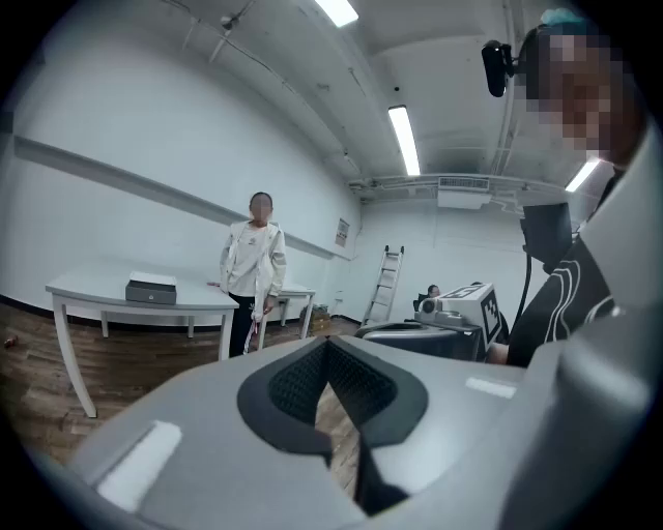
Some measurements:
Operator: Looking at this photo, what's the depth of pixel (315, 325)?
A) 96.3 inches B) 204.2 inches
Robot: A
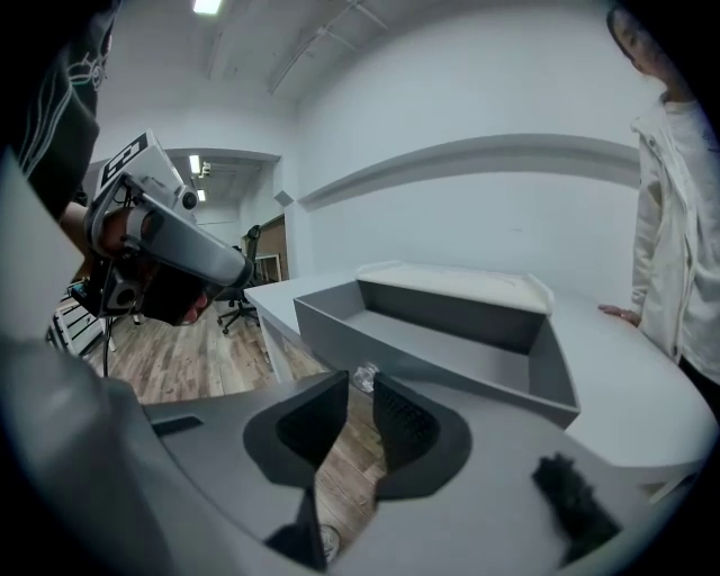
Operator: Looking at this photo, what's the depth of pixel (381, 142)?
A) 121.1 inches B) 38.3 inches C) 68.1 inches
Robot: B
